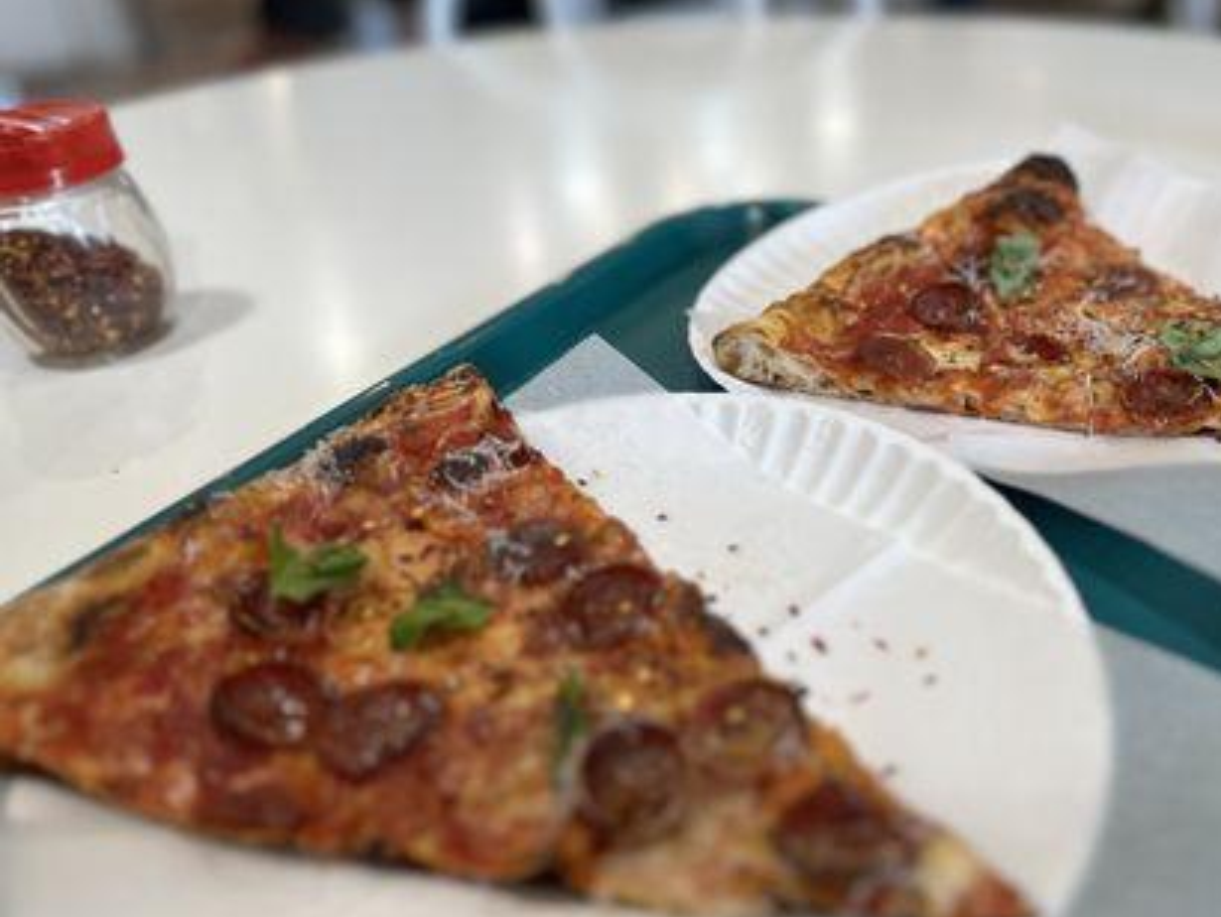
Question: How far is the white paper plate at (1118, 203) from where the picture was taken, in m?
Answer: 0.626 m

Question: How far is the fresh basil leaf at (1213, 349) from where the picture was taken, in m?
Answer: 0.515 m

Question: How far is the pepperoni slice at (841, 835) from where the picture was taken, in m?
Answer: 0.373 m

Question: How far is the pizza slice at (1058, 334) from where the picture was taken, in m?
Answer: 0.553 m

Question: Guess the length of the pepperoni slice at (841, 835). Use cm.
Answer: 3.1 cm

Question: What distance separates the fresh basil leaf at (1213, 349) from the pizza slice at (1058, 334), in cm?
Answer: 5.8 cm

